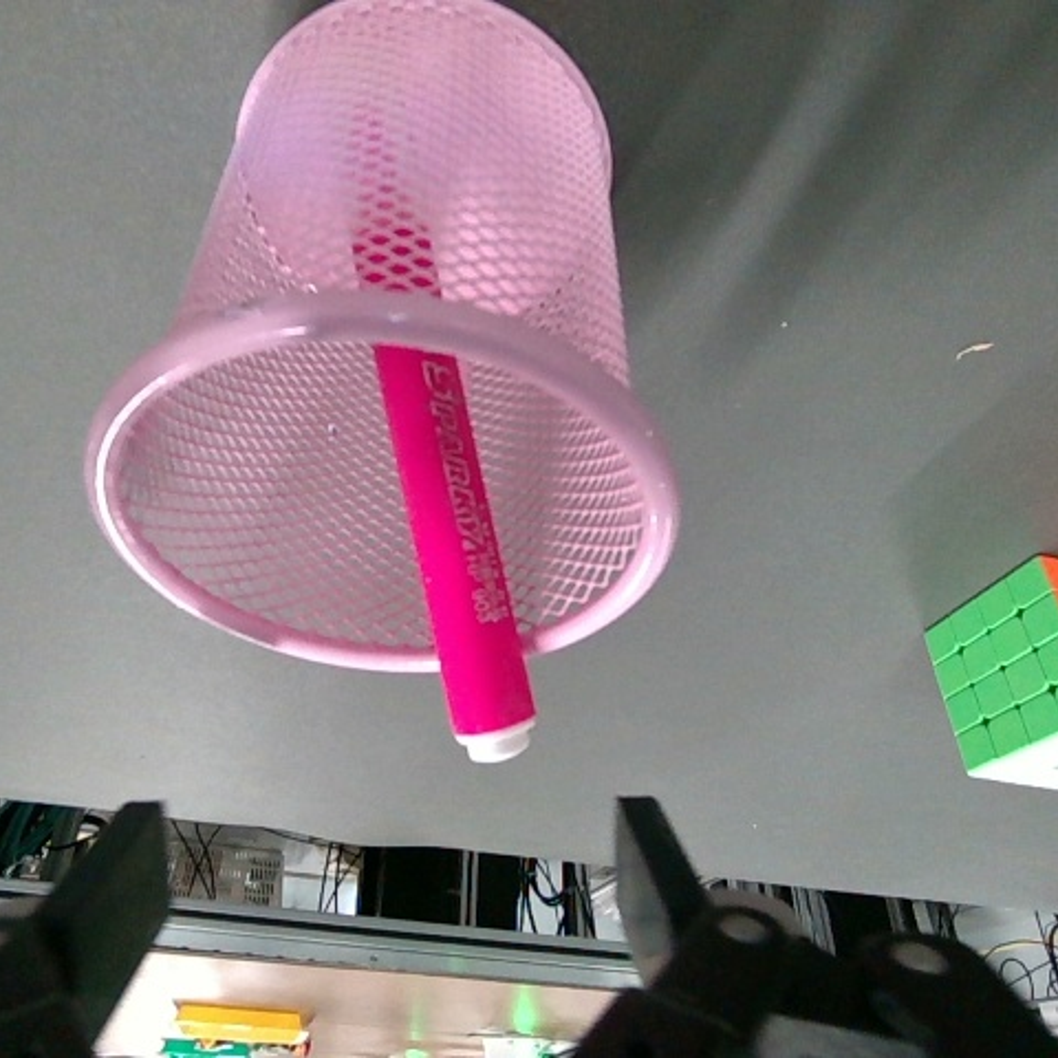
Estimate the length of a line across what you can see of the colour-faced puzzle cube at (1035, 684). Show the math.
Real size ≈ 8.3 cm
Edge pixels: (1035, 558), (1035, 785)
Size in pixels = 785 − 558 = 227 px
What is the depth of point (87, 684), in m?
0.411
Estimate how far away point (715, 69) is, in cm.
16.6
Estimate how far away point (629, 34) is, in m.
0.161
